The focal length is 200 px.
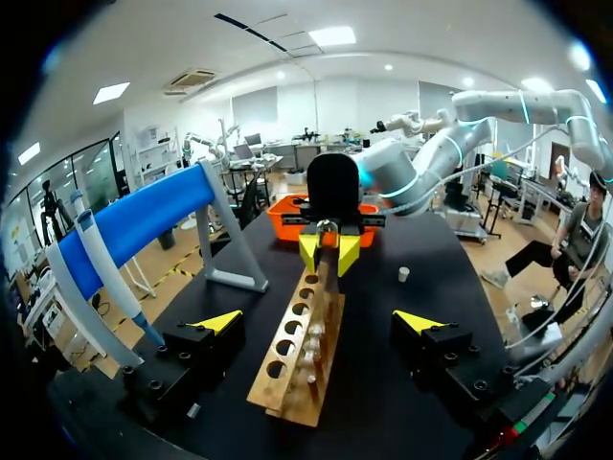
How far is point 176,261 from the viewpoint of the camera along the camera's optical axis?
1.849 metres

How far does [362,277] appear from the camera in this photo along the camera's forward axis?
42.5 centimetres

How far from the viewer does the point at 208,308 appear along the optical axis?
0.361m

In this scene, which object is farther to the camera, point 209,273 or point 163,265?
point 163,265

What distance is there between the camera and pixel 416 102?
367.6 cm

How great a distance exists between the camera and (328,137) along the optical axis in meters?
3.919

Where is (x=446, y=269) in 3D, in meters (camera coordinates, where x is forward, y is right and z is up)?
(0.416, 0.315, -0.072)

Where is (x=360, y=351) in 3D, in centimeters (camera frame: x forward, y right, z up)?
(27.6, 6.8, -17.2)

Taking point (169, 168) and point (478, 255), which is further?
point (169, 168)

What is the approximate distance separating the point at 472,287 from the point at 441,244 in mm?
180

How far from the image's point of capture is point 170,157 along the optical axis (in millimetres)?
3523

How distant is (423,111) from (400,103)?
24.49 inches

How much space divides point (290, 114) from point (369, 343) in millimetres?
5684

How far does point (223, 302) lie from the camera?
0.376m

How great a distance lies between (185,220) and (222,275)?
10.120 feet

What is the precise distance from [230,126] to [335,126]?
10.792ft

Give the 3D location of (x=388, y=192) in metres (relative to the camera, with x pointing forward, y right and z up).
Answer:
(0.388, 0.147, 0.097)

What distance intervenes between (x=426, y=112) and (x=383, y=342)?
5.456 m

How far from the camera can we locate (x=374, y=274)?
1.409 feet

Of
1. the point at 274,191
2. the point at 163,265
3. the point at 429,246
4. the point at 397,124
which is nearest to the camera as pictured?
the point at 429,246

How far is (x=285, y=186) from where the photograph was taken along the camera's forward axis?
12.307 feet

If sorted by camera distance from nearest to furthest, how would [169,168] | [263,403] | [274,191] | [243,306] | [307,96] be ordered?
[263,403]
[243,306]
[169,168]
[274,191]
[307,96]

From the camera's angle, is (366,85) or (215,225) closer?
(215,225)
